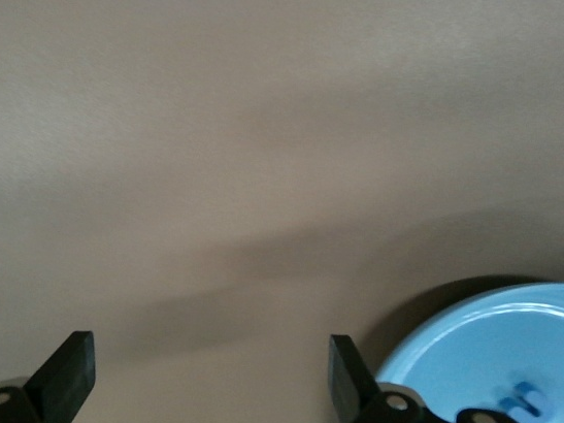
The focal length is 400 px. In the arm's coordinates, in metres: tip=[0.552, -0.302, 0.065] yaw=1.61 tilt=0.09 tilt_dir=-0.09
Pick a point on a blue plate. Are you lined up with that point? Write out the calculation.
Blue plate: at (489, 352)
Spot straight below the gripper: (221, 286)
Offset right in the image: about 0.158 m
Offset up in the image: about -0.041 m
Image right, in the arm's axes = (cos(yaw), sin(yaw)) = (cos(1.61), sin(1.61)) = (-0.039, 0.999)
Image up, in the arm's axes = (-sin(yaw), cos(yaw)) = (-0.999, -0.039)
Move = offset right * image right + offset up * image up = 0.158 * (-0.039, 0.999) + (-0.041) * (-0.999, -0.039) = (0.035, 0.159) m
New position = tip + move = (0.552, -0.302) + (0.035, 0.159) = (0.587, -0.143) m
Distance to move = sqrt(0.035^2 + 0.159^2) = 0.163 m
Lined up (within 0.02 m)? 0.163 >= 0.02, so no
